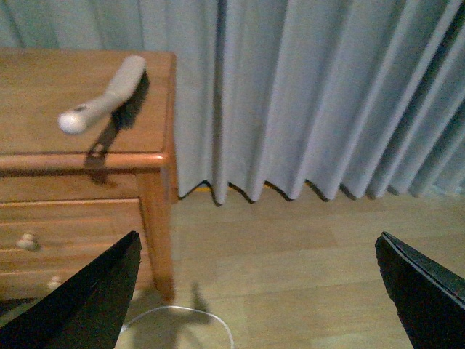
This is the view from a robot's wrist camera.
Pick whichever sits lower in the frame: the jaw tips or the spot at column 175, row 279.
the spot at column 175, row 279
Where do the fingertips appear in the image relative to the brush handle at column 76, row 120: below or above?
below
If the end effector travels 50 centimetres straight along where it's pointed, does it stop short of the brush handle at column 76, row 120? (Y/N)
N
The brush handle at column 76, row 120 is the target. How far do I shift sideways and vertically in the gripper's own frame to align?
left 162 millimetres, then down 23 millimetres
